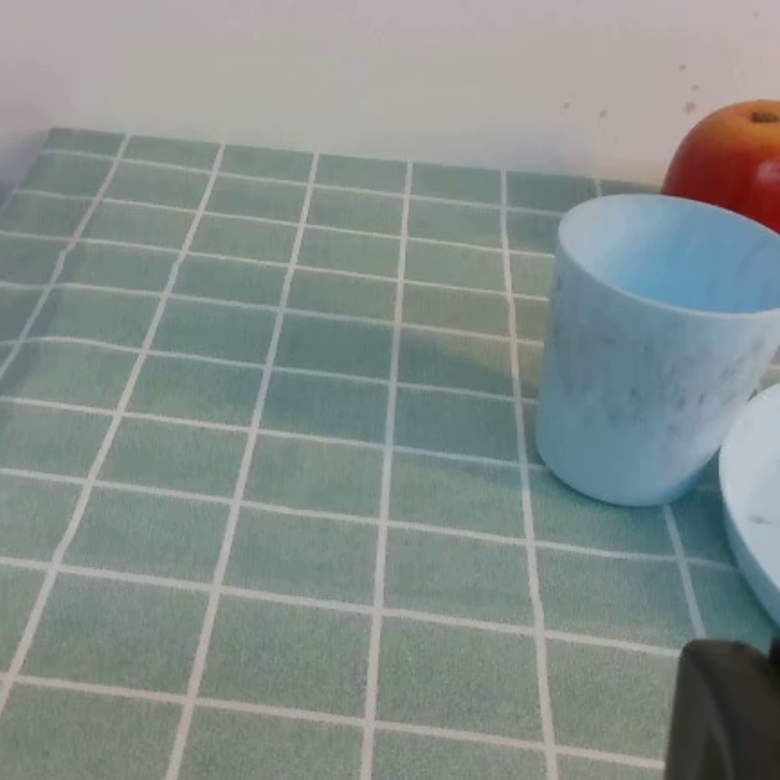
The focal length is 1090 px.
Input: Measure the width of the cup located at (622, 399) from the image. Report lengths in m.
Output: 0.07m
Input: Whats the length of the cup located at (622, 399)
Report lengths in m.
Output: 0.10m
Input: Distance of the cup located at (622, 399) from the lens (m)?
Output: 0.35m
